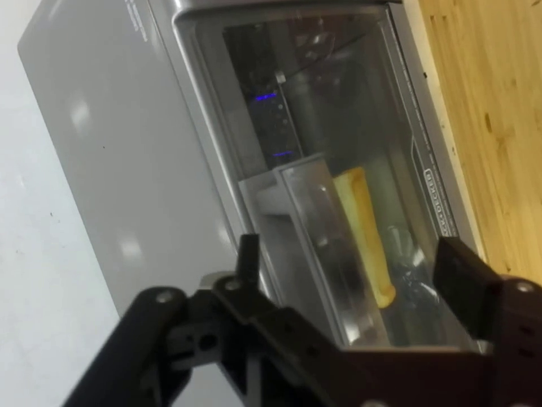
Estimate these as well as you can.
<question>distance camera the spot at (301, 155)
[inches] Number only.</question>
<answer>14.4</answer>
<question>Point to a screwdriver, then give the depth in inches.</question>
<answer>no screwdriver in view</answer>
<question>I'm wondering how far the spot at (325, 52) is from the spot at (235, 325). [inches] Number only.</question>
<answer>10.8</answer>
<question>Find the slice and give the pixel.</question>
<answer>(367, 237)</answer>
